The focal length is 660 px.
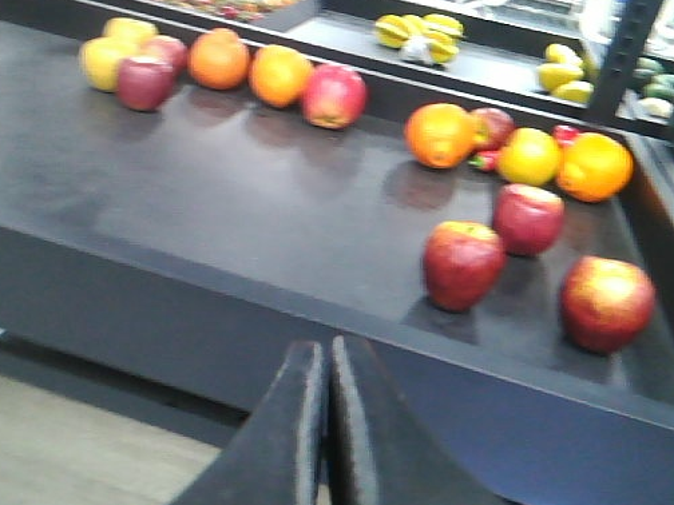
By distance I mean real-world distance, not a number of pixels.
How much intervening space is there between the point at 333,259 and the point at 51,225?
275mm

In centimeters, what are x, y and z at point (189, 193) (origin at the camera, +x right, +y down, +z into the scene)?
(-16.7, -6.7, 74.0)

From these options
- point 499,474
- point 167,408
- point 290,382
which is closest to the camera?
point 290,382

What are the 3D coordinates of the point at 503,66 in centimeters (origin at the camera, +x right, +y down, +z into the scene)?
(41.0, -46.0, 162.3)

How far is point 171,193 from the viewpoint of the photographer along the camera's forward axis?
73.2 centimetres

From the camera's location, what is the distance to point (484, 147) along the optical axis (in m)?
1.001

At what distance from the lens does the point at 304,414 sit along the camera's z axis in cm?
9.0

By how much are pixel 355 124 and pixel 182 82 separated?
29.7cm

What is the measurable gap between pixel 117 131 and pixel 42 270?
397mm

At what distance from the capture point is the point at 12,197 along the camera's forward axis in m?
0.654

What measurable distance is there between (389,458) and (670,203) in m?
0.835

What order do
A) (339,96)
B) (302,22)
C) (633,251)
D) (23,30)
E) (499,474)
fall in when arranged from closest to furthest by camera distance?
1. (499,474)
2. (633,251)
3. (339,96)
4. (23,30)
5. (302,22)

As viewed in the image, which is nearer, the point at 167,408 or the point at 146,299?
the point at 146,299

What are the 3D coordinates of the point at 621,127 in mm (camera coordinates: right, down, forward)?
(487, -215, 1141)

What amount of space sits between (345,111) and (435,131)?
0.152 meters

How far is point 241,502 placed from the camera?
0.070 m

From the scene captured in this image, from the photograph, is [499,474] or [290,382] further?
[499,474]

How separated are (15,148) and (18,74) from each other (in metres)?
0.278

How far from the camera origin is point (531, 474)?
0.468 m

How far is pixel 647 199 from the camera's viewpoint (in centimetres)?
85.9

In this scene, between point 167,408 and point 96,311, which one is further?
point 167,408

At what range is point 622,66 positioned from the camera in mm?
1023

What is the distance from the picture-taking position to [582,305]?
0.588 meters
